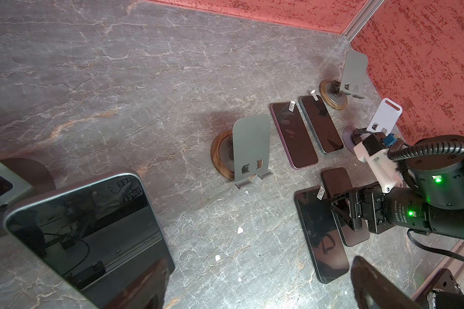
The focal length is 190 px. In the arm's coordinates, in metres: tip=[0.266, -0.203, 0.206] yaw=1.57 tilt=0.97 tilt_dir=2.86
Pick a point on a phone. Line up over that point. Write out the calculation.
Phone: pixel (84, 227)
Going straight down, the gripper lands at: (205, 262)
Gap right in the picture ≈ -0.104 m
Gap up in the picture ≈ 0.024 m
Picture right, in the arm's axes = (cos(yaw), sin(yaw)) = (cos(1.57), sin(1.57)) = (0.001, 1.000)
Picture up, in the arm's axes = (-sin(yaw), cos(yaw)) = (-1.000, 0.001)
Move = gap right × picture right + gap up × picture up = -0.104 × (0.001, 1.000) + 0.024 × (-1.000, 0.001) = (-0.024, -0.104) m
Goal = tip + move = (0.266, -0.203) + (-0.024, -0.104) = (0.242, -0.307) m
Distance to move = √((-0.024)² + (-0.104)²) = 0.107 m
Already lined up (within 0.02 m)? 0.107 ≥ 0.02, so no
